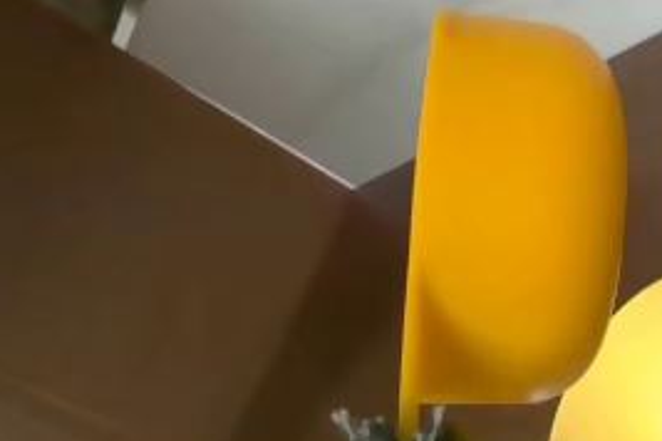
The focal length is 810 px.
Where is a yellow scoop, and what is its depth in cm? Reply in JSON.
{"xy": [519, 187], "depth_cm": 10.5}
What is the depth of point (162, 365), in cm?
95.2
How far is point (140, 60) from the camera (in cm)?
104.7
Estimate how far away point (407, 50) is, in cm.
78.7
